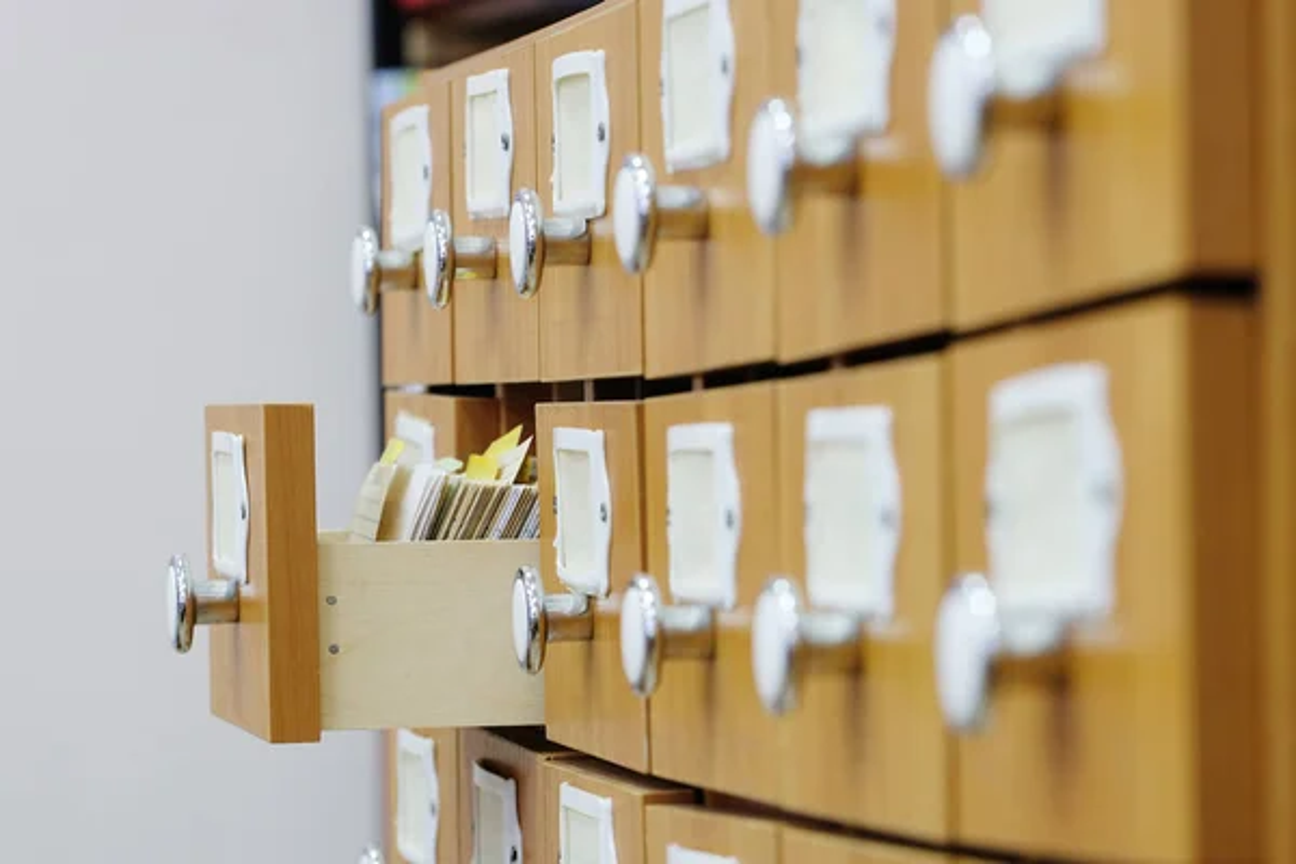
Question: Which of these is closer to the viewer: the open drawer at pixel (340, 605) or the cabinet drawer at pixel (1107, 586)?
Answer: the cabinet drawer

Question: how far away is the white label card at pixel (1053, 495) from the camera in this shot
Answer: about 83.3 centimetres

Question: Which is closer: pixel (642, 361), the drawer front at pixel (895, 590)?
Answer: the drawer front at pixel (895, 590)

